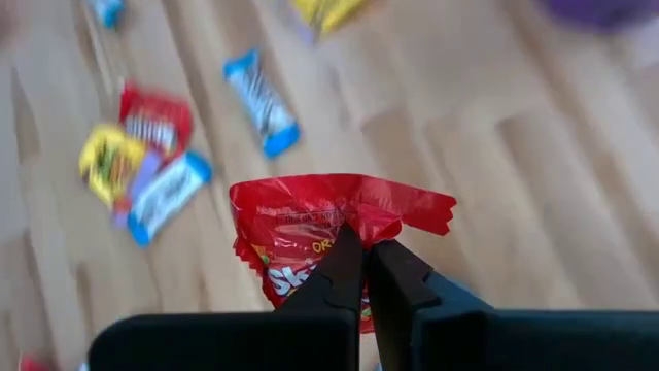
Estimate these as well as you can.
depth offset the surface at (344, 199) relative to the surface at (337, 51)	-17.5 cm.
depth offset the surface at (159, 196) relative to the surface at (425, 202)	19.2 cm.
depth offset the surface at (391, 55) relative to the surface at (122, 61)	-6.3 cm.
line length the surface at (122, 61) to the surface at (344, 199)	34.0 cm.
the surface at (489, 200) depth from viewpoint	24.2 cm.
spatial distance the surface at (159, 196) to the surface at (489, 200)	27.0 cm.
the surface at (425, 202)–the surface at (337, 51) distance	21.8 cm.
